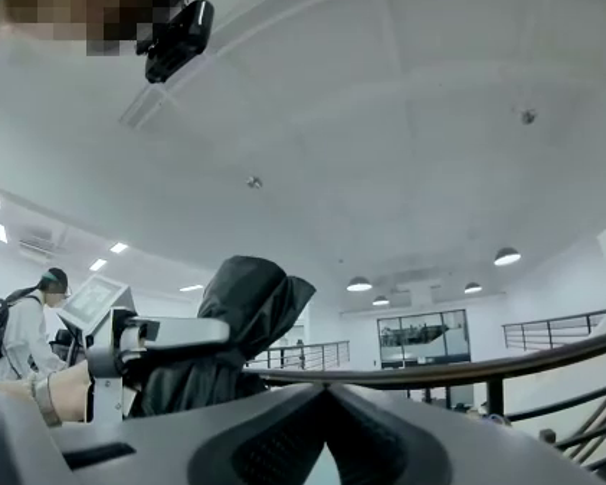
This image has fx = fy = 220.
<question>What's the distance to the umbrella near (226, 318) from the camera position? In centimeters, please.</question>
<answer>20 cm</answer>
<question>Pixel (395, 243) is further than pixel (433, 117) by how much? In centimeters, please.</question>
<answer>271 cm</answer>
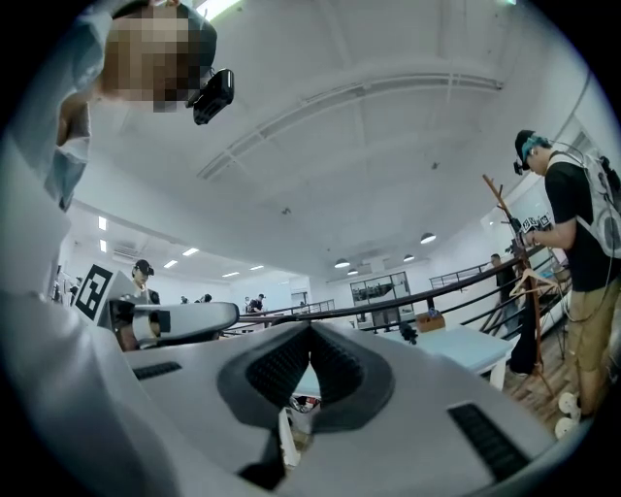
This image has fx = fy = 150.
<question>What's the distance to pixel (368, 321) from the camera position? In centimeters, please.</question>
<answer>776 cm</answer>
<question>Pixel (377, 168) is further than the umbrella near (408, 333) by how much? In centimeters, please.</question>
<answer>216 cm</answer>
